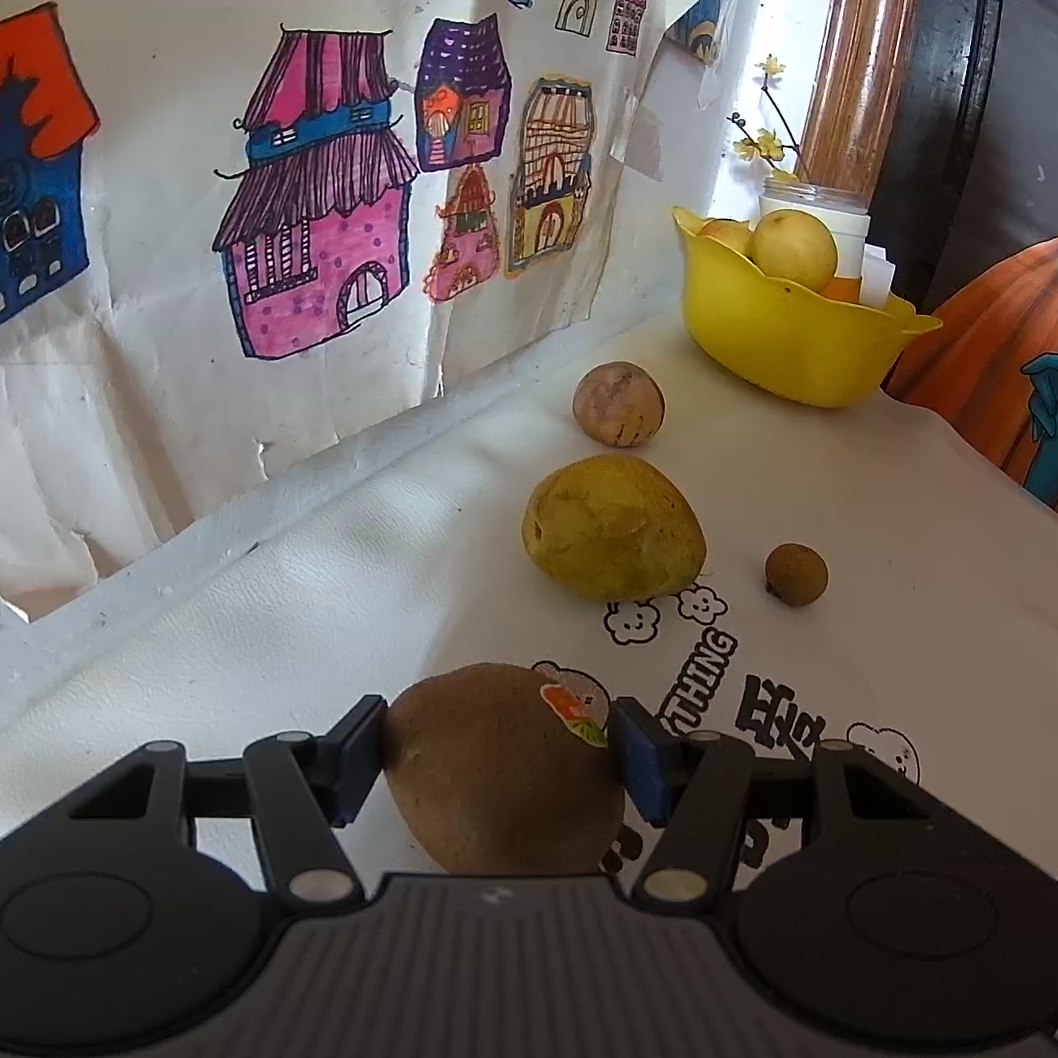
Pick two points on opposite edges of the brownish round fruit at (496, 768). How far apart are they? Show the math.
Actual span ≈ 5.1 cm
Opposite edges: (386, 771), (616, 766)
Apparent span = sqrt((616 - 386)^2 + (771 - 766)^2) = 230 px
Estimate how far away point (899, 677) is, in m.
0.22
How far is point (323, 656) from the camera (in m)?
0.20
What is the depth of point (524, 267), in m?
0.27
